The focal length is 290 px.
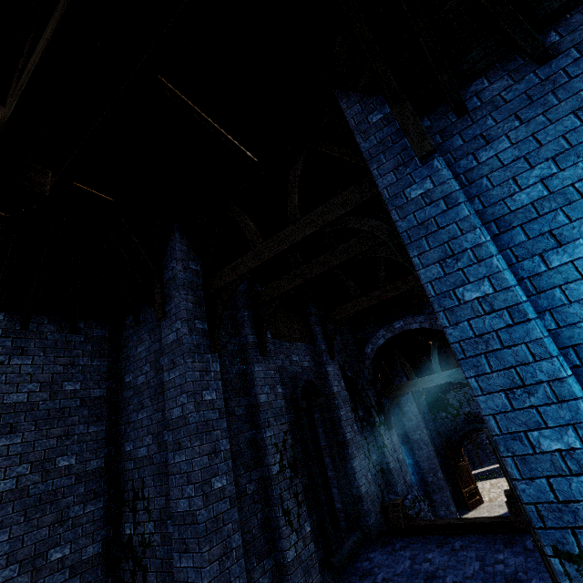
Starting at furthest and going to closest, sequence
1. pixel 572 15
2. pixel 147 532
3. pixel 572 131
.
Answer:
pixel 147 532 → pixel 572 15 → pixel 572 131

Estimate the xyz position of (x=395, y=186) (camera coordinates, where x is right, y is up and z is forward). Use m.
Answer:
(1.42, 1.43, 3.96)

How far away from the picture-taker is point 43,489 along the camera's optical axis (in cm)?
572

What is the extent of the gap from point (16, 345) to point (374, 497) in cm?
1049

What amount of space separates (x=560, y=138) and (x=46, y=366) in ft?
32.0

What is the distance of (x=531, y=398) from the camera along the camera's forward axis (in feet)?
8.96

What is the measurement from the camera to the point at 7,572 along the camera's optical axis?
4969 mm

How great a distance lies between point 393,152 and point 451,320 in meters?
2.44

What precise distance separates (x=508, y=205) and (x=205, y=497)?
6142mm

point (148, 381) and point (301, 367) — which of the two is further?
point (301, 367)

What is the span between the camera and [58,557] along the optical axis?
5516 millimetres

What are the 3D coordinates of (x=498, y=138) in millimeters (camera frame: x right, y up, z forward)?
(2581, 1912, 3631)

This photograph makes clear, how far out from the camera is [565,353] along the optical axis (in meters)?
2.88

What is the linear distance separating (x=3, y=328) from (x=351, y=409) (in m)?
9.86

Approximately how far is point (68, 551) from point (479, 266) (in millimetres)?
8663

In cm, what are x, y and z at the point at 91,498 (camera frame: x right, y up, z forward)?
(-428, -444, 624)

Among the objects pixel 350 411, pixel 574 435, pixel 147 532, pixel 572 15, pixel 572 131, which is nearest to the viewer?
pixel 574 435

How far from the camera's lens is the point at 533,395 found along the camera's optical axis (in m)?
2.73

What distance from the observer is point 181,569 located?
4660 millimetres

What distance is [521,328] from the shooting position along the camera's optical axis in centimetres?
288

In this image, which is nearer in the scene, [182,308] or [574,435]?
[574,435]

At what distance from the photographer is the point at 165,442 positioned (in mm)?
5977

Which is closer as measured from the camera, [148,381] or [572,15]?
[572,15]
